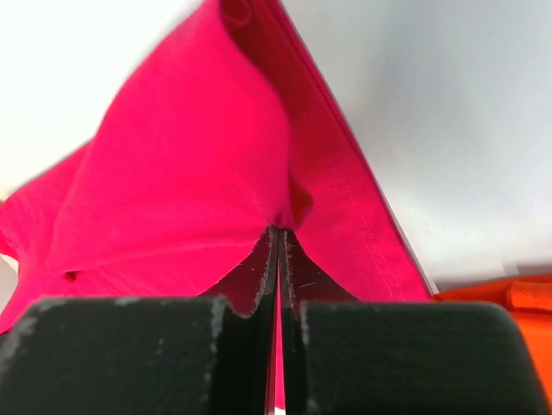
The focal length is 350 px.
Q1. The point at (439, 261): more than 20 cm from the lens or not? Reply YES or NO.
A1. NO

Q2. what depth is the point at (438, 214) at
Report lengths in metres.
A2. 0.160 m

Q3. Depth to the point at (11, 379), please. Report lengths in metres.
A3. 0.031 m

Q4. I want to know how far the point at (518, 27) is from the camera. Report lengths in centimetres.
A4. 11.9 cm

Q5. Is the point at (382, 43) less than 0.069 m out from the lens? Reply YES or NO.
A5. NO

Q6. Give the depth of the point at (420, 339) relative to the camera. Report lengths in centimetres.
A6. 3.3 cm

